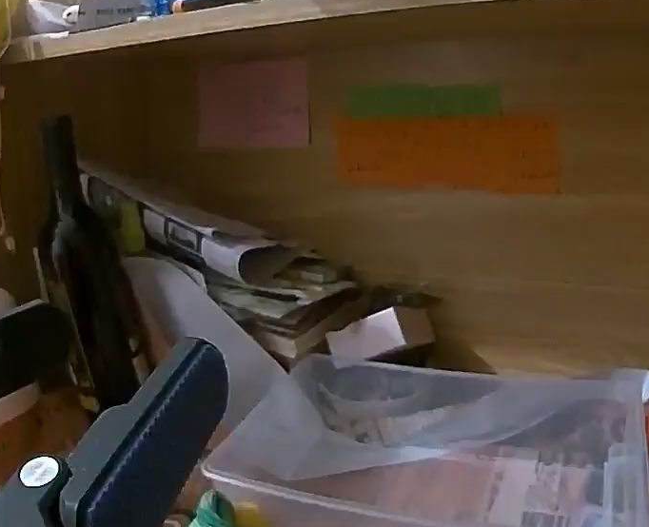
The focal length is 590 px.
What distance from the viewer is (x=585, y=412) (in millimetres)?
394

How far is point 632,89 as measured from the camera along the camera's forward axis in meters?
0.391

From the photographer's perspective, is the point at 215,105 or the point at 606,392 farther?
the point at 215,105

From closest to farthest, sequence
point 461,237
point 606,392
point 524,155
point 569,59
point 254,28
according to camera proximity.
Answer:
point 254,28
point 606,392
point 569,59
point 524,155
point 461,237

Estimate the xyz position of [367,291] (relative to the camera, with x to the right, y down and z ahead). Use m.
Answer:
(0.041, 0.027, 0.563)

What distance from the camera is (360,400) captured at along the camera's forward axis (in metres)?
0.484

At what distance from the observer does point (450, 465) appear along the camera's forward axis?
1.408 feet

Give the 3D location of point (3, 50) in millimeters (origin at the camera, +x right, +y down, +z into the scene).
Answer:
(-297, -169, 443)

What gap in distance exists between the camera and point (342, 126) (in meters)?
0.539

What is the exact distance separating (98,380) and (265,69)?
1.094ft

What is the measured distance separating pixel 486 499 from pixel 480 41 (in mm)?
359

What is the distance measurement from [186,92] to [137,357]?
0.986ft

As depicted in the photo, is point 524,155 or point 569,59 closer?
point 569,59

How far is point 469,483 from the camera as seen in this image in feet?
1.335

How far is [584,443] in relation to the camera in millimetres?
407

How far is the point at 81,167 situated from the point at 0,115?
10.3cm

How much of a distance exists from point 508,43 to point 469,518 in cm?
36.6

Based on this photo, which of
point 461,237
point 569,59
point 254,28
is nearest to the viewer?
point 254,28

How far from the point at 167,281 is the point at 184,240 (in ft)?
0.126

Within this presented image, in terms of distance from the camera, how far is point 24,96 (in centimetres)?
51.2

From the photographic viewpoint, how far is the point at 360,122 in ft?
1.731

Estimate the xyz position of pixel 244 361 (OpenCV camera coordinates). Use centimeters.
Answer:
(-7.0, 8.2, 49.1)

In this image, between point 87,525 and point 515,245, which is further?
point 515,245
